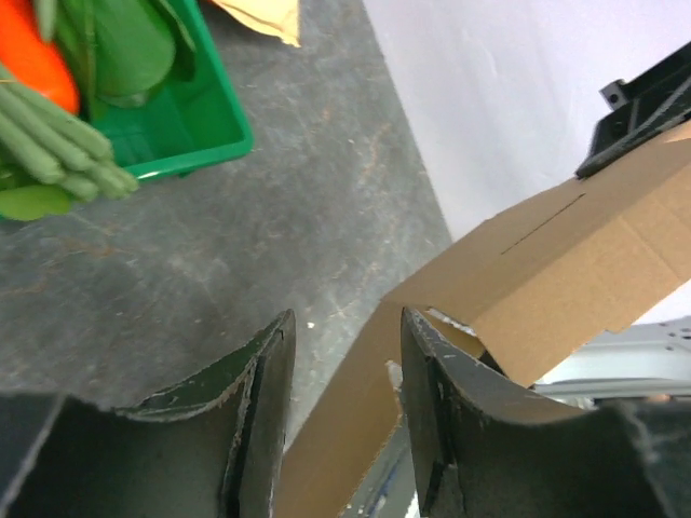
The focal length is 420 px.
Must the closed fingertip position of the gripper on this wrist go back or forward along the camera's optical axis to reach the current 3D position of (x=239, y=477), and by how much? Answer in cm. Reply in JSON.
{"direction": "back", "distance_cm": 7.8}

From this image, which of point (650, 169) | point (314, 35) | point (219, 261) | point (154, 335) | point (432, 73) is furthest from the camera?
point (432, 73)

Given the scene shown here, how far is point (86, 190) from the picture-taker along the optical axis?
0.218 metres

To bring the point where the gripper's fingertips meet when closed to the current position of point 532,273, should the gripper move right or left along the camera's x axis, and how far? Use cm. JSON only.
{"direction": "right", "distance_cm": 7.1}

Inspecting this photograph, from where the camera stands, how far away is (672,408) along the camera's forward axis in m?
0.033

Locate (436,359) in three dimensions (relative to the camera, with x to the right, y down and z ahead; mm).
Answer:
(19, 22, 94)

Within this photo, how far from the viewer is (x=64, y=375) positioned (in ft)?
0.857

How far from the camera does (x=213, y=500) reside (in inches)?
2.59

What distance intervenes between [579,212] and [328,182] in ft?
1.245

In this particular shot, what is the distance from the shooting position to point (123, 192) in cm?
23.0

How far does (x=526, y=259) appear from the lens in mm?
177

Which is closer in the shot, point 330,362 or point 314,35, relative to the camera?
point 330,362

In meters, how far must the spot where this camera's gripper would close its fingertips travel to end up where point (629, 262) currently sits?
0.106

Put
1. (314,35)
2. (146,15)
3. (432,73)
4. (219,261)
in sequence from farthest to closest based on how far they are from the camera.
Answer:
(432,73)
(314,35)
(219,261)
(146,15)

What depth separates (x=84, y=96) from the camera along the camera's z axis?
0.906 feet

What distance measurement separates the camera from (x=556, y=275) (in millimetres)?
154

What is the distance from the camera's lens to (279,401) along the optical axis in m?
0.109

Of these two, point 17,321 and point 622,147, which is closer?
point 622,147

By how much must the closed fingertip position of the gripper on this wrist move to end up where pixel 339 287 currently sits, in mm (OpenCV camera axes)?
(-13, 14, 359)

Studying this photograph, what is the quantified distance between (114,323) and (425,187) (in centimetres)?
61.1

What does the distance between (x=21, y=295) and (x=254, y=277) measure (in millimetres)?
184

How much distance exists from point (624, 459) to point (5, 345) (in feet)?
1.005

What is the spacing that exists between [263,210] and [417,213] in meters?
0.362

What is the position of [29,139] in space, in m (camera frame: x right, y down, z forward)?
(-0.161, -0.060, 0.209)

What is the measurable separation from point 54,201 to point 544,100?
72.9cm

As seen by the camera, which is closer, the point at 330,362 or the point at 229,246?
the point at 229,246

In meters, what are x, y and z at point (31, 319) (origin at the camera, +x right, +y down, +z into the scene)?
(-0.194, 0.036, 0.254)
